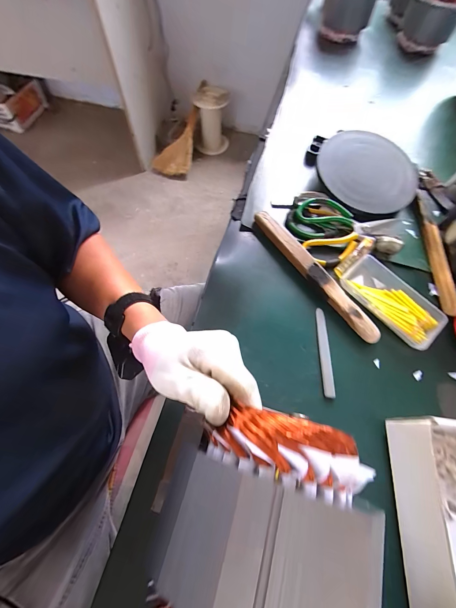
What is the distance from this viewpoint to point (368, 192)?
1.604ft

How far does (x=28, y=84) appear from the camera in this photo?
5.734 feet

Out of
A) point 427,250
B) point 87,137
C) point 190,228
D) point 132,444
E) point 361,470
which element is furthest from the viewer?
point 87,137

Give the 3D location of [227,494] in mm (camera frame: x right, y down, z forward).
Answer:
(0, 125, 170)

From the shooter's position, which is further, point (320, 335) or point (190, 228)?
point (190, 228)

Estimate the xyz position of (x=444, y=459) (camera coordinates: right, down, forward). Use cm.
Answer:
(25.2, 18.2, 30.2)

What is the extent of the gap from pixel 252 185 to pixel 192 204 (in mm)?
1104

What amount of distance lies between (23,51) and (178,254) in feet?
4.375

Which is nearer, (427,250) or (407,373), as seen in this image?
(407,373)

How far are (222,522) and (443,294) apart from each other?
473 mm

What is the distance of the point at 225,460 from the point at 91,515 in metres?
0.429

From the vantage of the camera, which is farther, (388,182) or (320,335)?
(388,182)

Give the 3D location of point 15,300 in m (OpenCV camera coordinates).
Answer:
(-0.176, -0.003, 0.214)

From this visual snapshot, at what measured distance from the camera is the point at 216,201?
1.513m

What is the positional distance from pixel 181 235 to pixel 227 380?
128.3cm

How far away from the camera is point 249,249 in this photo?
1.504 ft

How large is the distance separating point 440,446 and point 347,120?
2.866ft

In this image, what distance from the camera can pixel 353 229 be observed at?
464 mm

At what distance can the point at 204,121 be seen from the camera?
1.650 metres

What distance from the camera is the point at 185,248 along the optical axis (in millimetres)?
1360

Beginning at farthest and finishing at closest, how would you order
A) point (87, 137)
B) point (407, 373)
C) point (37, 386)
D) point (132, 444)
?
point (87, 137) > point (132, 444) > point (407, 373) > point (37, 386)

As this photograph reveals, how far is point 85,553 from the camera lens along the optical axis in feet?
1.360

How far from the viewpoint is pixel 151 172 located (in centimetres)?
163.6
